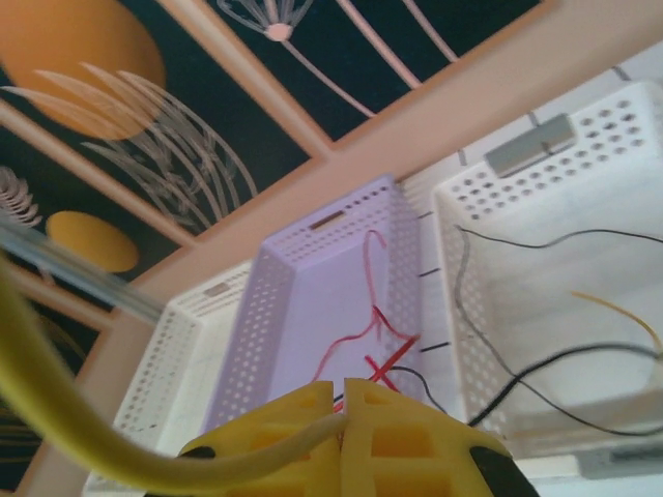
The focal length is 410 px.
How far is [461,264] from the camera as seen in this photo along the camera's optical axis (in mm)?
400

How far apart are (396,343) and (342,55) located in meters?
0.365

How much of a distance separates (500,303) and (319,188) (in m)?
0.369

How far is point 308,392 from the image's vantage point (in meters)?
0.083

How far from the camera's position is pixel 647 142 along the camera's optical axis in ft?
1.234

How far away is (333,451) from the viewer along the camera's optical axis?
0.063m

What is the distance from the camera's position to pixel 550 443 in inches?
12.07

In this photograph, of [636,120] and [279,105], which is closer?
[636,120]

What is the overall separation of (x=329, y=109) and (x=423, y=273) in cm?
26.6

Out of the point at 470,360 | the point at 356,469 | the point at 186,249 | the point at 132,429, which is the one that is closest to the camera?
the point at 356,469

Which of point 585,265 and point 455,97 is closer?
point 585,265

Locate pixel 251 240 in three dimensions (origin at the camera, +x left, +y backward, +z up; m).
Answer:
(0.153, -0.784, 0.023)

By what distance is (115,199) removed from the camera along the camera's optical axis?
2.407 feet

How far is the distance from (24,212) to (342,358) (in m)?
0.695

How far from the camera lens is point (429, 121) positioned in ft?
1.884

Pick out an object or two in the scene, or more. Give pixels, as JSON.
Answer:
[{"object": "yellow cable", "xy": [47, 398]}]

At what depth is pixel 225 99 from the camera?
1.891 feet

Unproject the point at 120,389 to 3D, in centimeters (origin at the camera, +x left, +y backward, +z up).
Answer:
(44.1, -85.1, -28.7)
